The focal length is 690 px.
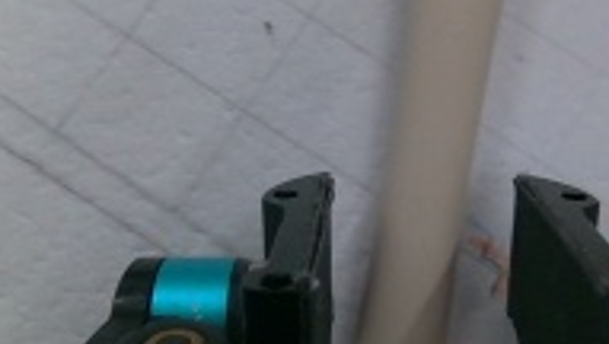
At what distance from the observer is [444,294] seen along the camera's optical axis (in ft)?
0.354

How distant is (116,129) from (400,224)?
0.049 m

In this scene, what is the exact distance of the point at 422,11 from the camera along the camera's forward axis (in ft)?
0.386

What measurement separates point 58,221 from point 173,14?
3.9 centimetres

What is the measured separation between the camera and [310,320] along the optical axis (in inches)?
2.77

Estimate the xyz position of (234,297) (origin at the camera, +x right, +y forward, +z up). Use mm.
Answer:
(-8, 78, -14)

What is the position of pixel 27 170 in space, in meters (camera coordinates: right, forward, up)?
(-0.044, 0.115, 0.000)

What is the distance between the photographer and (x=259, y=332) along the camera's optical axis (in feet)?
0.228

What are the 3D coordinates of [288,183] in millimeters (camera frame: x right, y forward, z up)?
(-2, 109, -2)

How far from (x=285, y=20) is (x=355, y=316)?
0.166 ft

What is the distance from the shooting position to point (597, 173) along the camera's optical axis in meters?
0.112

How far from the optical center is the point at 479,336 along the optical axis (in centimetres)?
10.7

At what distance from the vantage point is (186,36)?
11.8 cm

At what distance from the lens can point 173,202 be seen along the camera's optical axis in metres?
0.113

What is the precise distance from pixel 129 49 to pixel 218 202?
30 mm

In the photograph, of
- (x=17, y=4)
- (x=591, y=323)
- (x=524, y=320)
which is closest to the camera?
(x=591, y=323)

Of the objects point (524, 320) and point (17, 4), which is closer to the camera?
point (524, 320)

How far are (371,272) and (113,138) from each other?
47 millimetres

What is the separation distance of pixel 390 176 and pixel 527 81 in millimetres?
29

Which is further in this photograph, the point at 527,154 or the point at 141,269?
the point at 527,154

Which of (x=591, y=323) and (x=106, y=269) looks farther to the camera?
(x=106, y=269)

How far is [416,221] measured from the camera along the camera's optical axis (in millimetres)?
110

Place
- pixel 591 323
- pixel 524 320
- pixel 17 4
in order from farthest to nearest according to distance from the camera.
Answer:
pixel 17 4
pixel 524 320
pixel 591 323
